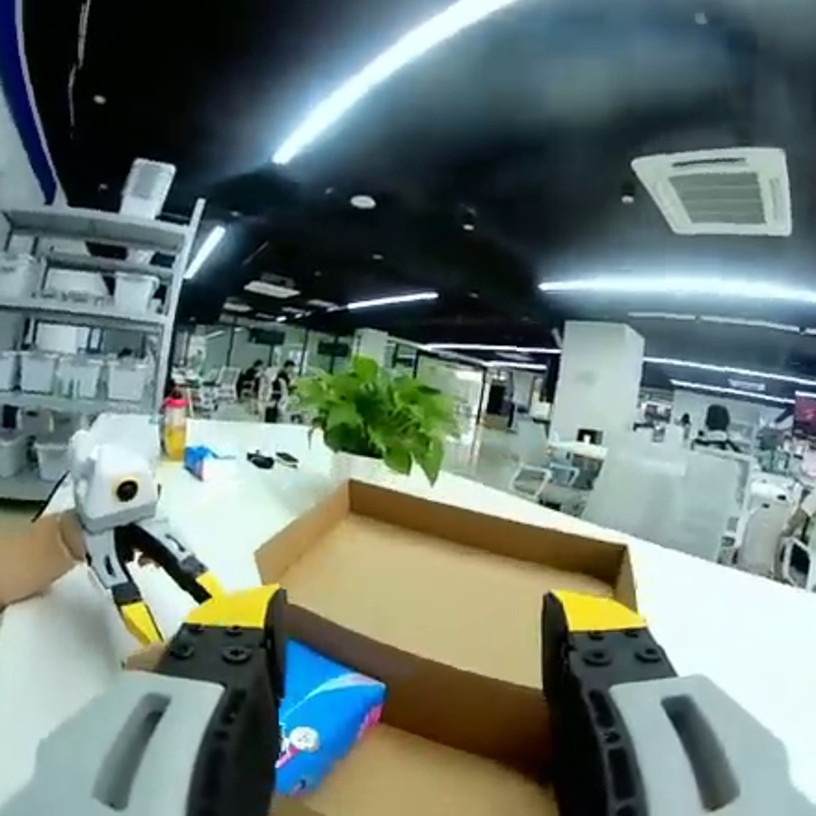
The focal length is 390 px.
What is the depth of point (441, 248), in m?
3.882
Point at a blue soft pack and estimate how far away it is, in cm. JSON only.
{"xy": [333, 703], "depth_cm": 21.9}
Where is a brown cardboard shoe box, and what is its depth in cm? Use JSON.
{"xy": [419, 592], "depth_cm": 31.8}
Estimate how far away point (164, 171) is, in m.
1.789
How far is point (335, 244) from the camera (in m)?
4.153
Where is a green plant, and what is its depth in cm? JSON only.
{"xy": [374, 411], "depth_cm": 76.4}
